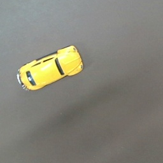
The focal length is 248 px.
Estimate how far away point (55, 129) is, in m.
0.45
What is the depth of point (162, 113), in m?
0.47
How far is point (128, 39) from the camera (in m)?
0.43
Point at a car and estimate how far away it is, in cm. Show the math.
Position in the image: (51, 68)
Endpoints: (18, 81), (80, 56)
Size in pixels = √((80 - 18)² + (81 - 56)²) = 67 px
True size ≈ 11.3 cm
Depth = focal length · true size / size in pixels = 248 · 11.3 / 67 = 41.8 cm
